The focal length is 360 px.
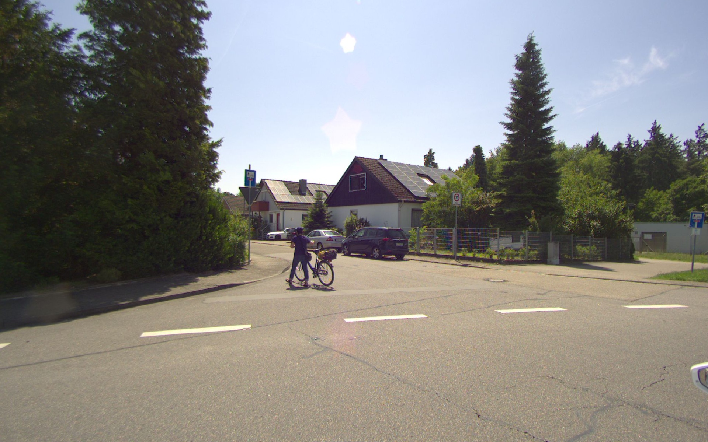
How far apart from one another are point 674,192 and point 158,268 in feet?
233

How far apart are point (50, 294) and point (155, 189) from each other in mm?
3397

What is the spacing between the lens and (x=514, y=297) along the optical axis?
8143mm

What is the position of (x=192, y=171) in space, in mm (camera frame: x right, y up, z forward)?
(-4801, 1481, 10594)

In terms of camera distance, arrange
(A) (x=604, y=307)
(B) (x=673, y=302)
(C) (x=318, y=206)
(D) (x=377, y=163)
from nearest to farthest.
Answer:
1. (A) (x=604, y=307)
2. (B) (x=673, y=302)
3. (D) (x=377, y=163)
4. (C) (x=318, y=206)

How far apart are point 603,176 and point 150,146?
81.9 meters

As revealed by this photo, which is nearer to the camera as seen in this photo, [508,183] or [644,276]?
[644,276]

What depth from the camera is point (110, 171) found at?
31.4ft

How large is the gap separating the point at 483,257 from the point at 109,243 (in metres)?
15.0

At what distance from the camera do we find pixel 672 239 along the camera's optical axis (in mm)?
46690

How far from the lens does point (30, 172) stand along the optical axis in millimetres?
7748

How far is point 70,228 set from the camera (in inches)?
338

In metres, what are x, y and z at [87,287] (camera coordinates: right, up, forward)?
(-5.72, -1.30, 7.73)

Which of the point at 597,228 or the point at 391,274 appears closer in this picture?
the point at 391,274

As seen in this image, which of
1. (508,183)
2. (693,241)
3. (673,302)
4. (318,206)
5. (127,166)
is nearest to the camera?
(673,302)

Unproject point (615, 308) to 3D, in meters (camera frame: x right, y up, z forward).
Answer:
(5.02, -1.58, 7.04)

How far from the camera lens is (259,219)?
45.9 metres

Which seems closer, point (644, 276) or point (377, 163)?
point (644, 276)

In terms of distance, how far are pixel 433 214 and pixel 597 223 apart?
1096 cm

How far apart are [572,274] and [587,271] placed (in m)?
1.44

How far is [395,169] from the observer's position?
3073 cm

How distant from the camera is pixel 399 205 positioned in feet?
88.6

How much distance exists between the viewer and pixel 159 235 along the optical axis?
938 centimetres
